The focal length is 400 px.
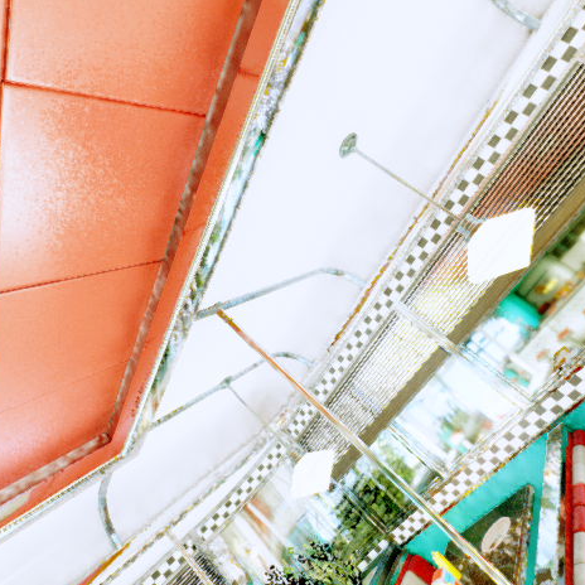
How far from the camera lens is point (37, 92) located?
3.44ft

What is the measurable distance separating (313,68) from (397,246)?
1740 millimetres

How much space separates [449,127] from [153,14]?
215cm

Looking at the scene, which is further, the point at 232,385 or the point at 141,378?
the point at 232,385

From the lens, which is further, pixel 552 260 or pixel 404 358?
pixel 404 358

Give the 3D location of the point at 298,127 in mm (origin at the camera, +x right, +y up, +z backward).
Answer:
(28, 719, -1764)

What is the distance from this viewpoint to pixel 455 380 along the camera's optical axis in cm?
322

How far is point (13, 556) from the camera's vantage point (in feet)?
7.76

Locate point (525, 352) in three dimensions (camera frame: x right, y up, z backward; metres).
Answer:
(1.70, -0.44, -2.88)

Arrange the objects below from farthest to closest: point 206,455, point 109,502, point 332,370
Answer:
point 332,370 → point 206,455 → point 109,502

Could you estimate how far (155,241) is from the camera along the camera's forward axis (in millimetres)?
1729

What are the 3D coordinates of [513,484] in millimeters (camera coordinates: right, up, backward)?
(1744, -1513, -3112)

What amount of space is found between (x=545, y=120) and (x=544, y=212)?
0.58m

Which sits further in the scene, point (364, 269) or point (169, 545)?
point (169, 545)

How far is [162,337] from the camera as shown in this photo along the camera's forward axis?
6.32 ft

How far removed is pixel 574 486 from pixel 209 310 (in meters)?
2.32

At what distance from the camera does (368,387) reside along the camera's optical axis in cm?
370

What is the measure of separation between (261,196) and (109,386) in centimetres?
131

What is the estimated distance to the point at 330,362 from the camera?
12.3ft

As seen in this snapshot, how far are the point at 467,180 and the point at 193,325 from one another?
210cm

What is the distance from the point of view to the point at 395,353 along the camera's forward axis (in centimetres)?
347

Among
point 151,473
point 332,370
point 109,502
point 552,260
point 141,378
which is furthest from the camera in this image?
point 332,370

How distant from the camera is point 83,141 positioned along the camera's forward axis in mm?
1220
